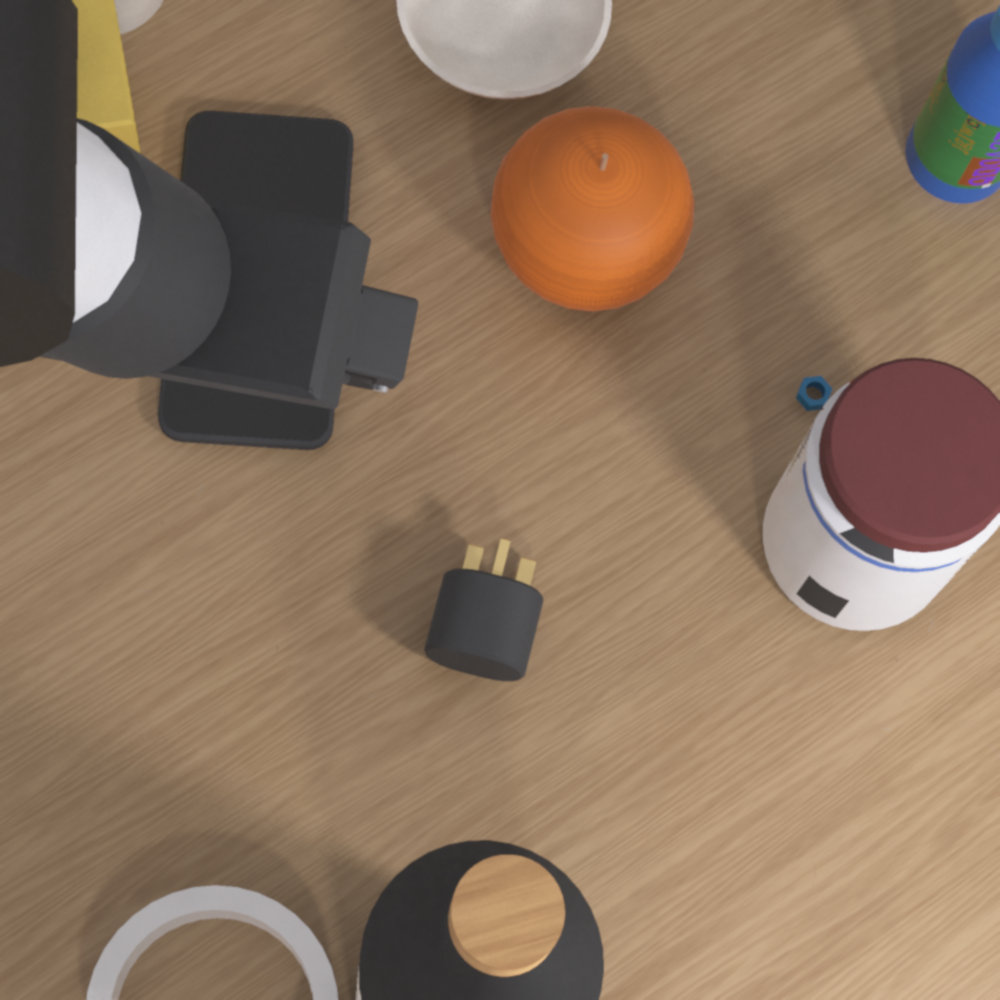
Query: Range to the spot at pixel (292, 798)?
A: 91.9 cm B: 10.3 cm C: 44.3 cm D: 21.3 cm
Result: A
Query: Between the bottle located at (481, 930) and the plug located at (485, 618), which is nearer the lens?
A: the bottle B: the plug
Result: A
Query: How far into the scene is the jar located at (887, 494), counting from the camera?
A: 41.8 cm B: 84.6 cm
Result: B
Query: Distance between the nut located at (820, 386) and the spot at pixel (150, 392) please
A: 71.2 cm B: 28.1 cm C: 17.7 cm D: 44.8 cm
Result: B
Query: i need the depth for the nut located at (820, 386)
A: 390.5 cm B: 196.0 cm C: 98.3 cm D: 49.3 cm
Result: C
Query: I want to know how far the spot at pixel (150, 392) is from the camera.
A: 28.2 cm B: 52.2 cm C: 178.9 cm D: 96.7 cm
Result: D
Query: How far back is the spot at pixel (700, 725) relative to the spot at pixel (67, 221), as seen by the camera?
A: 107.7 cm B: 26.5 cm C: 42.3 cm D: 67.5 cm
Result: C
